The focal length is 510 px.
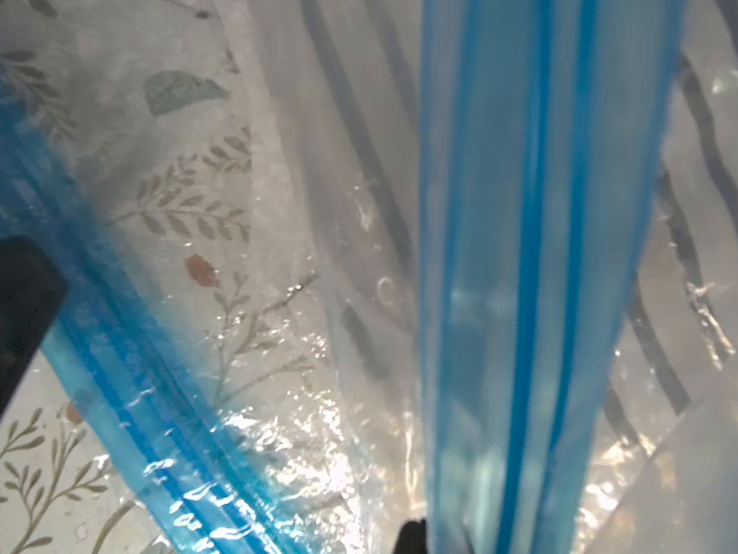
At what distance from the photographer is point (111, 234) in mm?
161

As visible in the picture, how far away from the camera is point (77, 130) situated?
0.528ft

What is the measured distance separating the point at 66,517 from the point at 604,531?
0.524ft

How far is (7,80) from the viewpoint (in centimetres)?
16.2

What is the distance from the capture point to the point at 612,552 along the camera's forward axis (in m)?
0.144

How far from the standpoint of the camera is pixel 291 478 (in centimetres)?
15.8

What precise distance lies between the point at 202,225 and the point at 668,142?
0.137 metres

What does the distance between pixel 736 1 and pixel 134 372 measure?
19.7cm

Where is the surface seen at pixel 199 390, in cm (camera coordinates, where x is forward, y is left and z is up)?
(16.0, 4.8, -3.1)

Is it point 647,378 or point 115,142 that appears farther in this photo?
point 115,142

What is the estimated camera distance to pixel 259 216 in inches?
6.19

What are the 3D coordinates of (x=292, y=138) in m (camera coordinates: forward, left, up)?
(0.155, 0.021, 0.038)

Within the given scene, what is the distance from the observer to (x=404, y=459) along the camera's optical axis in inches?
6.04

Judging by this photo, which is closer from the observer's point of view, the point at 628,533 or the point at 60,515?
the point at 628,533

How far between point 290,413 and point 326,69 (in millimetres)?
95

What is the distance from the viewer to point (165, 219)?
0.160 metres

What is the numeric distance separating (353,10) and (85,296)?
11.0 centimetres

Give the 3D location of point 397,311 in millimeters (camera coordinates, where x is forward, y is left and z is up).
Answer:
(152, -9, -9)

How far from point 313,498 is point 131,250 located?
8.7 centimetres

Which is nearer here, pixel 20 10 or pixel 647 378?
pixel 647 378

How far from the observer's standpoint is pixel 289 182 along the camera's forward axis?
0.512 ft
